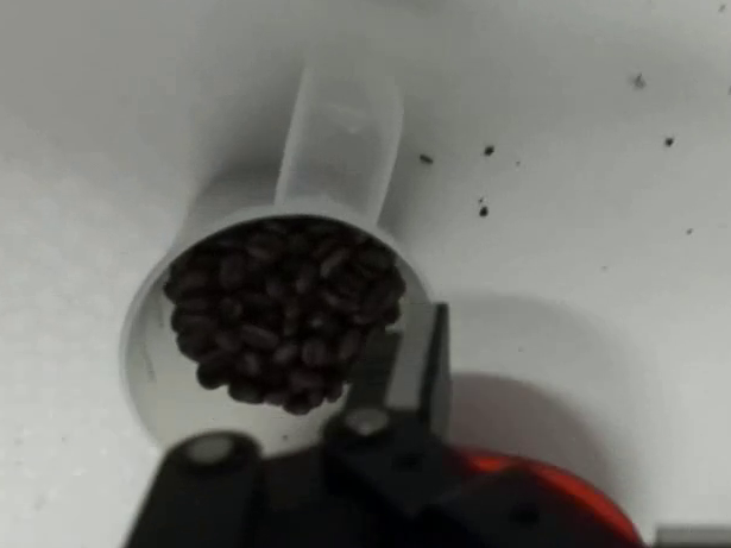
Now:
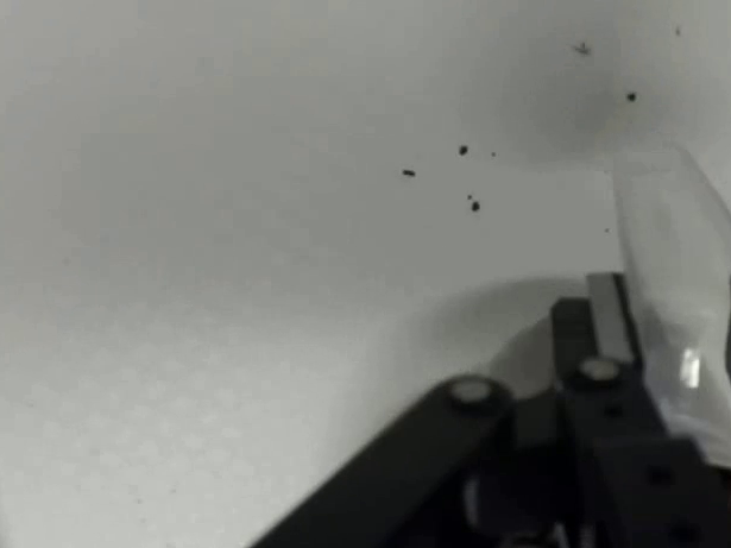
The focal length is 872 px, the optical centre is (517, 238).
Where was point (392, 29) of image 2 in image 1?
[456, 4]
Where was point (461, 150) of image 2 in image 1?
[487, 150]
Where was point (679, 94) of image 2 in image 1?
[713, 152]
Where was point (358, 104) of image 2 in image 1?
[396, 72]
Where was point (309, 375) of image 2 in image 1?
hidden
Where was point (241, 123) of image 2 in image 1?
[263, 57]
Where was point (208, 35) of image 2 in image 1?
out of view
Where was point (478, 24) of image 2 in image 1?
[544, 25]
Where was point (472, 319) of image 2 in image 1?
hidden
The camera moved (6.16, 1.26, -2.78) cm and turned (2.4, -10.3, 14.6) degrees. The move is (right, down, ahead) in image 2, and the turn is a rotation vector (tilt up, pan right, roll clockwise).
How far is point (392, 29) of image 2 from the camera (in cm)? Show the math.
Match in image 1: (456, 4)
Lens distortion: small
Without the rotation = (456, 4) rotated by (-2.4, 10.3, -14.6) degrees = (559, 46)
Disparity in x = 559 - 392 = 167 px
Pixels from centre = 559 - 517 = 42 px
Depth = (focal length * move right - pixels from centre * move ahead) / disparity = (872 * 6.16 - 42 * (-2.78)) / 167 = (5371.52 - (-116.76)) / 167 = 5488.28 / 167 = 32.9 cm
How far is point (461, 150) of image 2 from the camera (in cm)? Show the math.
Match in image 1: (487, 150)
Lens distortion: small
Without the rotation = (487, 150) rotated by (-2.4, 10.3, -14.6) degrees = (626, 176)
Disparity in x = 626 - 461 = 165 px
Pixels from centre = 626 - 517 = 109 px
Depth = (focal length * move right - pixels from centre * move ahead) / disparity = (872 * 6.16 - 109 * (-2.78)) / 165 = (5371.52 - (-303.02)) / 165 = 5674.54 / 165 = 34.4 cm
